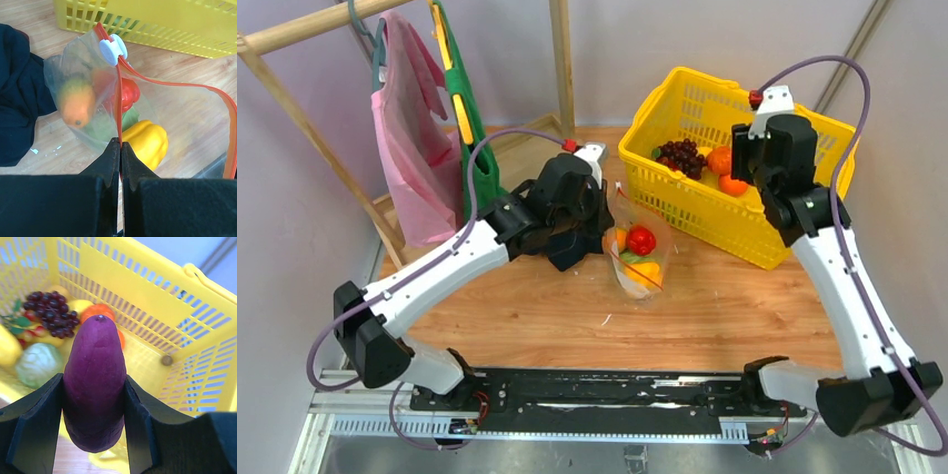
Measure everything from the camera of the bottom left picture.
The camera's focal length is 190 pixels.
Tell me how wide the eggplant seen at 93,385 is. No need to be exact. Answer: About 39 mm
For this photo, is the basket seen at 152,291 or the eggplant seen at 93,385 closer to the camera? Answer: The eggplant
